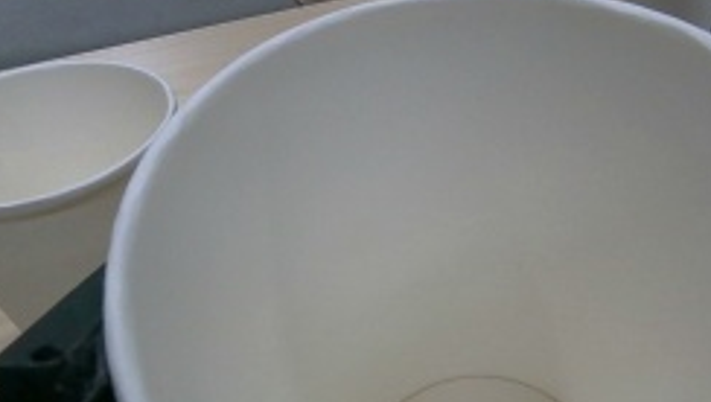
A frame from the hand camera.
Give the 3D distance separating the surface at (222, 62) and the surface at (441, 94). (Unit: cm) Roughly is fine.
32 centimeters.
How far is the surface at (389, 126) away from the surface at (33, 377)? (Unit: cm) Roughly is fine.
6 centimeters.
So how far is the surface at (383, 112) from the surface at (214, 132)? (Unit: cm) Roughly is fine.
3 centimeters.
How far off is the surface at (383, 112) from whoever took this picture? (Unit: cm) Roughly is fine.
10 centimeters.
